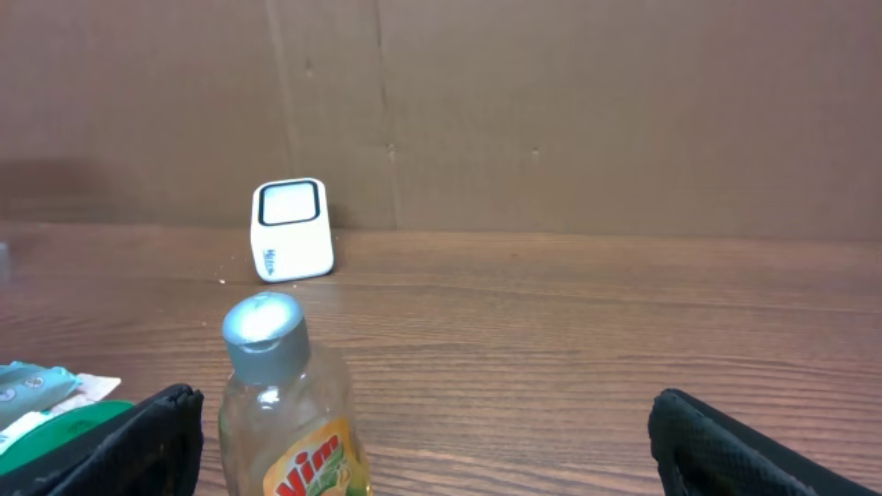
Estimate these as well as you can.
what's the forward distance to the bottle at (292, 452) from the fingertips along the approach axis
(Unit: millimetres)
58 mm forward.
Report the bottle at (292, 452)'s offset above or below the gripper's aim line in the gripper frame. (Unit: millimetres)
The TCP, moving up or down in the end effector's frame to center on the bottle at (292, 452), needs to go 81 mm down.
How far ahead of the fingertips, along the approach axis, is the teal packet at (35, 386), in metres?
0.187 m or so.
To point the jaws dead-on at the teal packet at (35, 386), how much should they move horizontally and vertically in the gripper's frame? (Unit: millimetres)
It's 306 mm to the left and 165 mm down.
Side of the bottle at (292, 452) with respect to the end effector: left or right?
Left, judging by the image.
